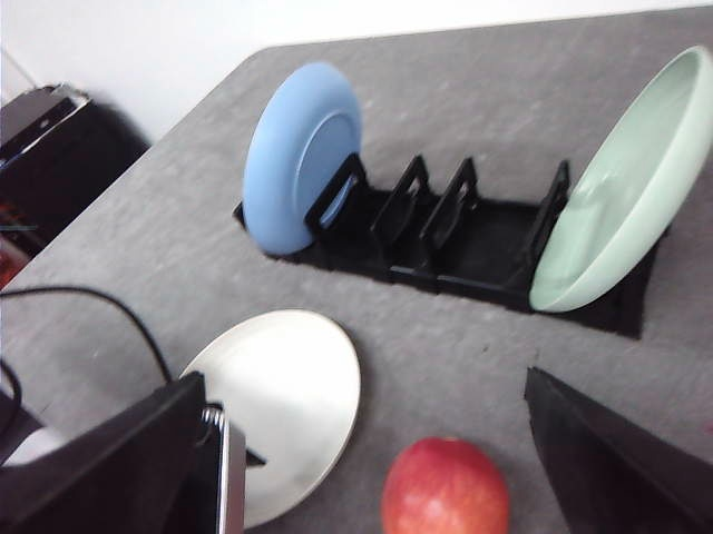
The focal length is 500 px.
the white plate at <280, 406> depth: 46 centimetres
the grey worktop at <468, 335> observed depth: 44 centimetres
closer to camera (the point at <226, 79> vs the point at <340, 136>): the point at <340, 136>
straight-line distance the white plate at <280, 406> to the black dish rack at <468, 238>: 24 centimetres
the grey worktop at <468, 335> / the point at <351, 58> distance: 62 centimetres
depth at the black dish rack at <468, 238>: 50 centimetres
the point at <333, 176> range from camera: 53 centimetres
